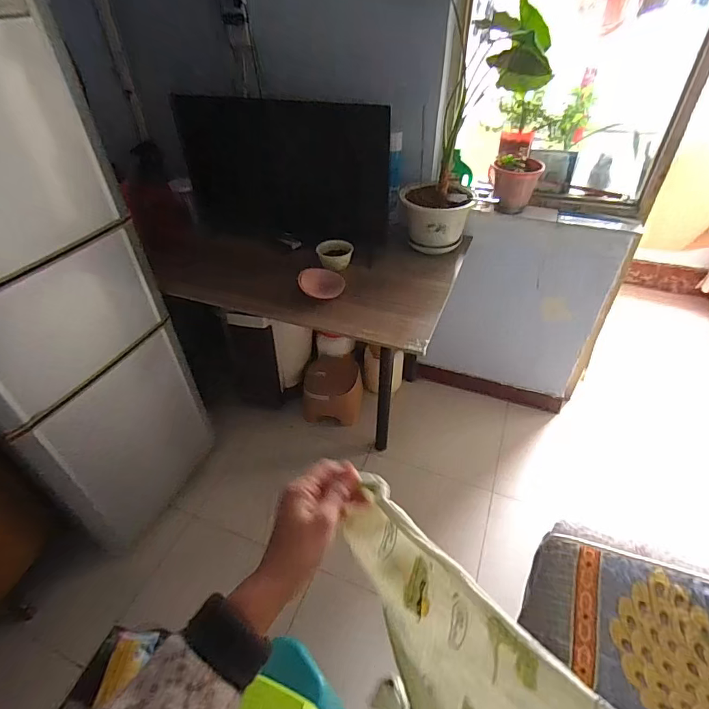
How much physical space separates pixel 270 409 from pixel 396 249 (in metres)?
0.92

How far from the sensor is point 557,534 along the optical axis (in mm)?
1039

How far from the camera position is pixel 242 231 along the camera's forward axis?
178.1 cm

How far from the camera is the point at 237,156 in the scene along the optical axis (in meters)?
1.61

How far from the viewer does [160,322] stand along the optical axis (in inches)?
53.94

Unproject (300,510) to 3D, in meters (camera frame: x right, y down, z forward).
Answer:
(-0.049, 0.141, 0.385)

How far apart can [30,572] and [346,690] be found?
43.49 inches

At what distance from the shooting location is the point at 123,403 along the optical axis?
51.88 inches

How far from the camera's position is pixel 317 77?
4.889 ft

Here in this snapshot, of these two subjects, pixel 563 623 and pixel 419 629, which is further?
pixel 563 623

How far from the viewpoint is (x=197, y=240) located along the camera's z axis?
1827mm

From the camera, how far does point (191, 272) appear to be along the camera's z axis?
1.86 meters

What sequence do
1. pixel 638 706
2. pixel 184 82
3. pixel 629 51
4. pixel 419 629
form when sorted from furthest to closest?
1. pixel 184 82
2. pixel 629 51
3. pixel 638 706
4. pixel 419 629

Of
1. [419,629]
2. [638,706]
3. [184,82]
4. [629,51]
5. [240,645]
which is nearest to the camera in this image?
[240,645]

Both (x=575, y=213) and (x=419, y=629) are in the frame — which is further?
(x=575, y=213)

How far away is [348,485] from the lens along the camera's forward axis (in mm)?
411

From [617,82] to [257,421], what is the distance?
1911 millimetres

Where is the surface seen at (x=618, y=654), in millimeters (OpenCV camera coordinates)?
(545, 618, 875)

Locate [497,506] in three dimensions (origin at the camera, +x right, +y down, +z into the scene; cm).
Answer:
(55.1, 58.5, 163.3)

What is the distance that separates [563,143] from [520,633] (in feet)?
5.55

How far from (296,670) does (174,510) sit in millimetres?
799

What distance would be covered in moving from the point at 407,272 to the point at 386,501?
1.25 metres

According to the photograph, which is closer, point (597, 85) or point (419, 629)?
point (419, 629)
